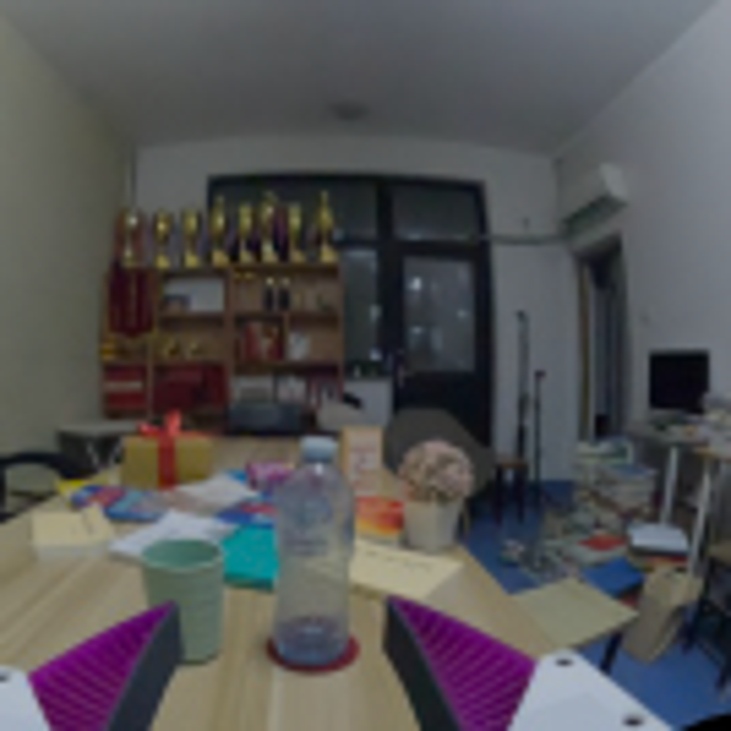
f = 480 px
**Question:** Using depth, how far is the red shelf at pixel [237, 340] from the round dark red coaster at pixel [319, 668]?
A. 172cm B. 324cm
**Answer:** B.

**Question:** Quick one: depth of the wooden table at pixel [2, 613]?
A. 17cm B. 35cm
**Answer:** B.

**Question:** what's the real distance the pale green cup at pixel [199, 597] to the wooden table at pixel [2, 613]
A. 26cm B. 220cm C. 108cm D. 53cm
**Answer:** A.

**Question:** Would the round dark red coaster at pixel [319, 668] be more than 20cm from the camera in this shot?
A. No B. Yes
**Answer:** B.

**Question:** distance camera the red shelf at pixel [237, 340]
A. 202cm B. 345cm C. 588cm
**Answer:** B.

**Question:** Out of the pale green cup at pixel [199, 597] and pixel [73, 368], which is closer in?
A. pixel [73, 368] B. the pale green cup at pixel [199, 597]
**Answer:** B.

